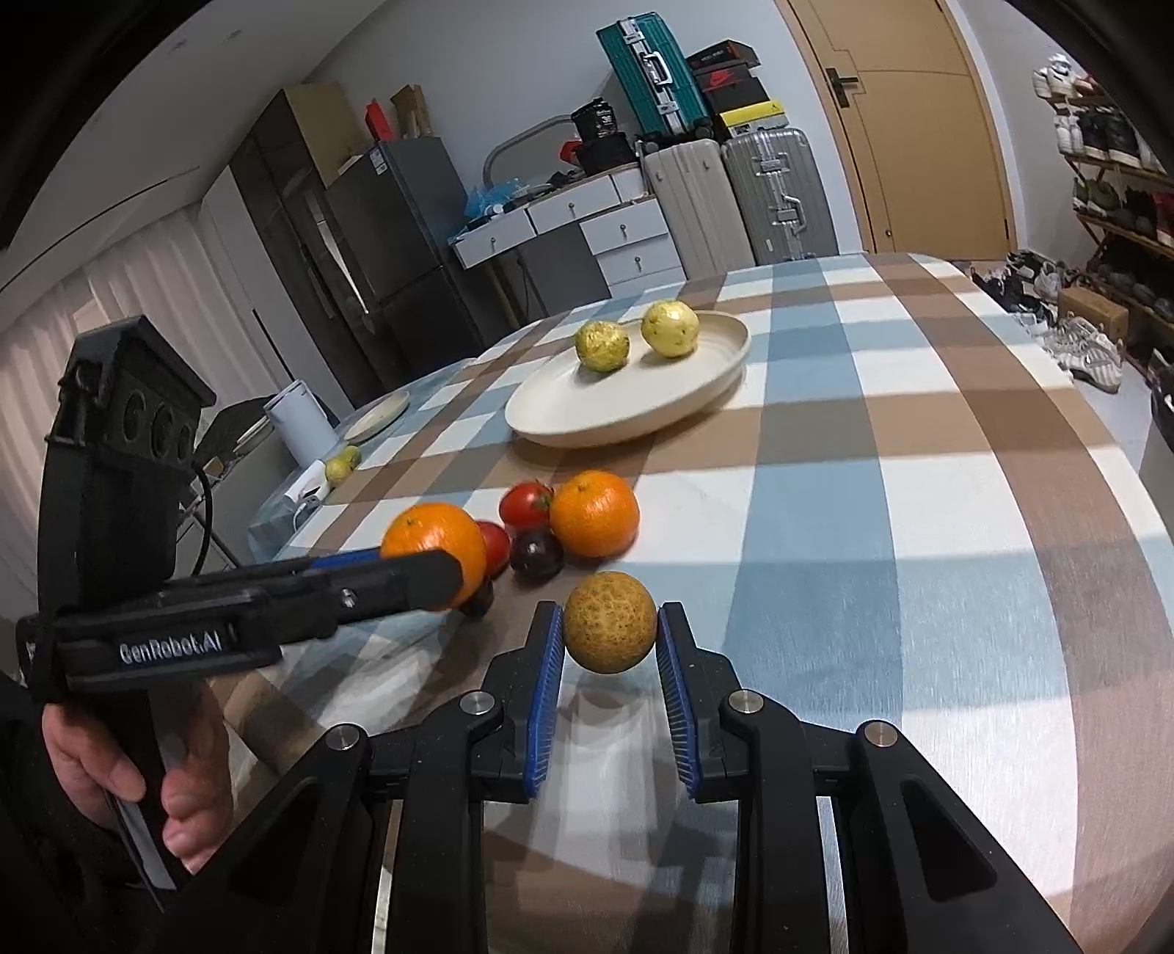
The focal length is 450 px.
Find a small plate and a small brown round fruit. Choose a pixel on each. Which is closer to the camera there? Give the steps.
Small plate: at (378, 415), depth ≈ 101.2 cm
Small brown round fruit: at (610, 622), depth ≈ 10.5 cm
Comparison: 10.5 < 101.2
Closer: small brown round fruit
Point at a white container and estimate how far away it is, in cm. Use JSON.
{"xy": [301, 430], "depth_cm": 103.1}
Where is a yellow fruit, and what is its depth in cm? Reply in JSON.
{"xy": [342, 464], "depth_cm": 77.0}
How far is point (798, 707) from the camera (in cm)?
12.6
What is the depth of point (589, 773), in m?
0.134
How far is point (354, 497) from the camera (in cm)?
42.4
